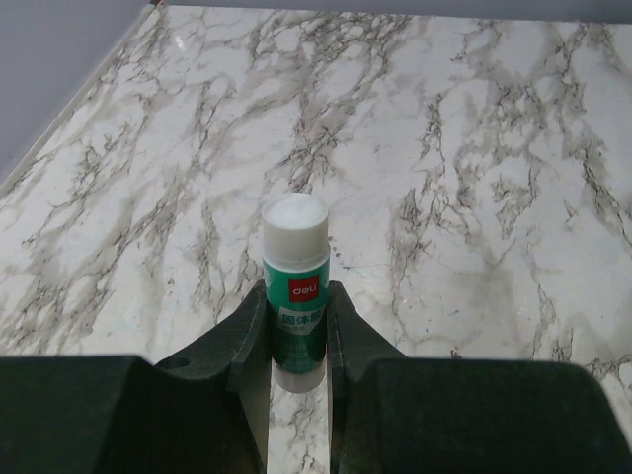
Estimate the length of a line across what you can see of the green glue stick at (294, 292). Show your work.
Physical size ~ 1.8 cm
Edges: (267, 293), (328, 292)
Size in pixels = sqrt((328 - 267)**2 + (293 - 292)**2) = 61 px
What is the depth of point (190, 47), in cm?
58.4
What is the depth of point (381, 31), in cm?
53.5
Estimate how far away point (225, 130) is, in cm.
48.4
